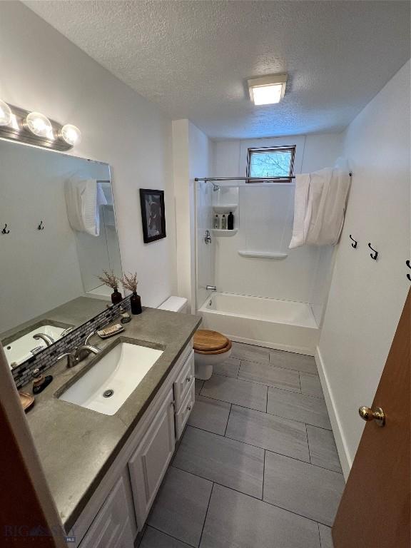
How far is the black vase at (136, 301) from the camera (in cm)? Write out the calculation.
Edges: (134, 291), (137, 315)
Physical size ≈ 17.9 cm
Size in pixels = √((137 - 134)² + (315 - 291)²) = 24 px
Focal length ≈ 220 px
Distance from the camera = focal length · physical size / size in pixels = 220 · 17.9 / 24 = 164.1 cm
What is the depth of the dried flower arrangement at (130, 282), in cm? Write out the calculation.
Edges: (131, 272), (131, 293)
Physical size ≈ 15.4 cm
Size in pixels = 293 - 272 = 21 px
Distance from the camera = focal length · physical size / size in pixels = 220 · 15.4 / 21 = 161.3 cm
